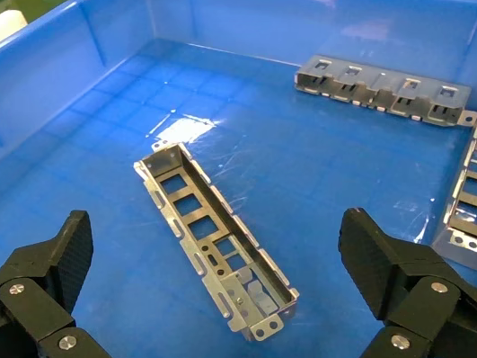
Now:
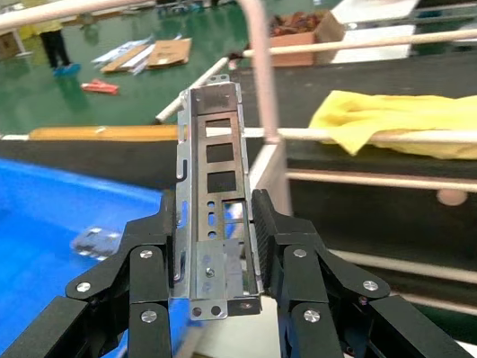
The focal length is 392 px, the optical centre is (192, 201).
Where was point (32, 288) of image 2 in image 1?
[240, 132]
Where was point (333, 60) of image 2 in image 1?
out of view
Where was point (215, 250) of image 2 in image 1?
moved
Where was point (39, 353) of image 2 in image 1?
on the gripper
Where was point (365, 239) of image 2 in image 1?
out of view
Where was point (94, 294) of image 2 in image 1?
on the gripper
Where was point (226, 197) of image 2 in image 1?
moved
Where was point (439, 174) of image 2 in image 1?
out of view
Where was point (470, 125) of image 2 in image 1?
out of view
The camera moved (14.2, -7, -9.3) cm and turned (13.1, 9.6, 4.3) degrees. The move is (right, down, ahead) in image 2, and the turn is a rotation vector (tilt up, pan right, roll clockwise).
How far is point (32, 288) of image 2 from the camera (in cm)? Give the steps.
Same point in image 1: (240, 132)
Lens distortion: small
Corrected for the turn = (240, 132) rotated by (-13.1, -9.6, -4.3) degrees = (172, 222)
Disparity in x = 172 − 32 = 140 px
Pixels from centre = 172 − 192 = -20 px
Depth = (focal length × move right − pixels from centre × move ahead) / disparity = (392 × 14.2 − (-20) × (-9.3)) / 140 = (5566.4 − 186) / 140 = 5380.4 / 140 = 38.4 cm
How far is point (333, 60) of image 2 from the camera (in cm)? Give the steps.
Same point in image 1: out of view, so can't triangulate
Estimated depth ≈ 146.5 cm
